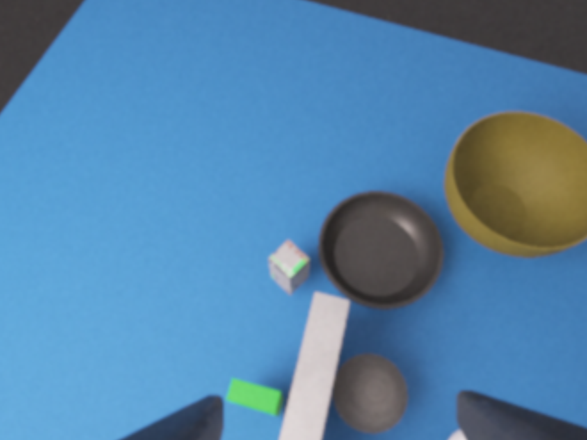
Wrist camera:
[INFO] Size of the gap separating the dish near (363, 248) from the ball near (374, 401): 0.044 meters
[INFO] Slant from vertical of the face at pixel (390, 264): 90°
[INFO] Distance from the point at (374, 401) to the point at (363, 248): 0.167 meters
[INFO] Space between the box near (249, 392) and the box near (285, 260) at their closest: 0.099 meters
